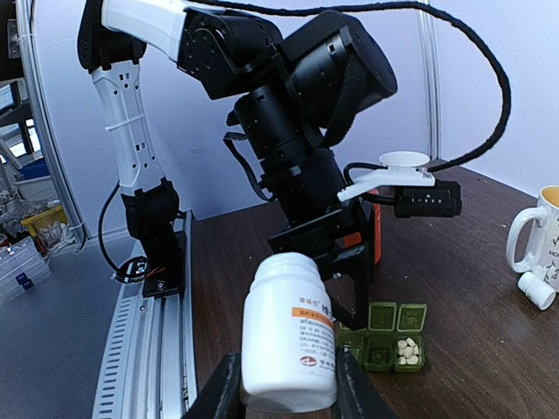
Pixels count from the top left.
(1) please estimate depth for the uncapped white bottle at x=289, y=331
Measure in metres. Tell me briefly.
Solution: It's 0.081m away.
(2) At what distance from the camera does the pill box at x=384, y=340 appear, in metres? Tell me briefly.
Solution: 0.272m from the camera.
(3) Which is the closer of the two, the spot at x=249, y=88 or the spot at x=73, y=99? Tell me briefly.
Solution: The spot at x=249, y=88 is closer.
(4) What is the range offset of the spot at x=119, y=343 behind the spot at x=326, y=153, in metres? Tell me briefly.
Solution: by 0.097m
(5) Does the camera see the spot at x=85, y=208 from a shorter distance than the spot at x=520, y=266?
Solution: no
